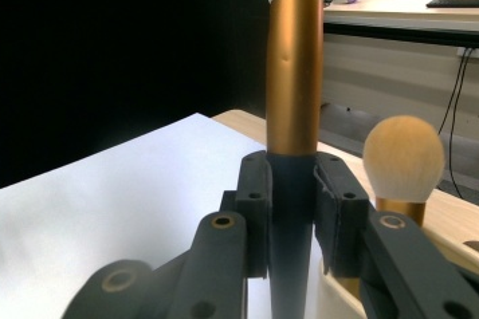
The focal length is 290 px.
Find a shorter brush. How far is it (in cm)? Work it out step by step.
Pixel: (401, 158)
Edge pixels: (364, 150), (438, 180)
Size in the image = √((438 − 364)² + (180 − 150)²) = 80 px
Real size ≈ 4.6 cm
Depth = focal length × real size / size in the image = 290 × 4.6 / 80 = 16.7 cm
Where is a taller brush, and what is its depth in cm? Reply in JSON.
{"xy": [295, 98], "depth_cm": 7.5}
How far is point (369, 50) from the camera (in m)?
1.352
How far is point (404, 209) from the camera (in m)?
0.176
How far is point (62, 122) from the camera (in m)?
1.020
